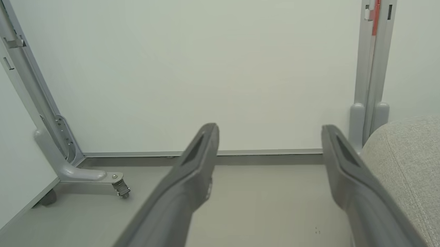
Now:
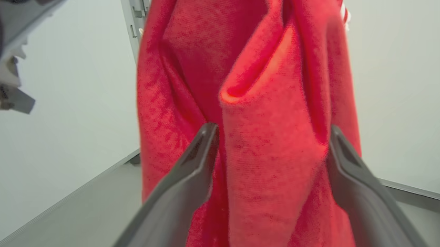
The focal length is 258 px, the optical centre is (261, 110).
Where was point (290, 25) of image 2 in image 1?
moved
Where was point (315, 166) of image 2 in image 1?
moved
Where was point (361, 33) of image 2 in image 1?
[241, 26]
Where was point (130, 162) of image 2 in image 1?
[40, 203]
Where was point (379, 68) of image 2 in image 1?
[264, 54]
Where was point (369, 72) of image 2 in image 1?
[257, 58]
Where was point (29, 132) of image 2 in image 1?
out of view
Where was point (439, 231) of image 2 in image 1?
hidden
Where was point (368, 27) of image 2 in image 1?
[245, 20]
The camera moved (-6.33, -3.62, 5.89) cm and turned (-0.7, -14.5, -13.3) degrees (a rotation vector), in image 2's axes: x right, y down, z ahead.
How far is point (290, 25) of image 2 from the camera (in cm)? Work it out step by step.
Same point in image 1: it moved, so can't triangulate
Depth by eye ≈ 9.0 cm
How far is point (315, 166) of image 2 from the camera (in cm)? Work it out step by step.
Same point in image 1: it moved, so can't triangulate
Depth by eye ≈ 10.1 cm
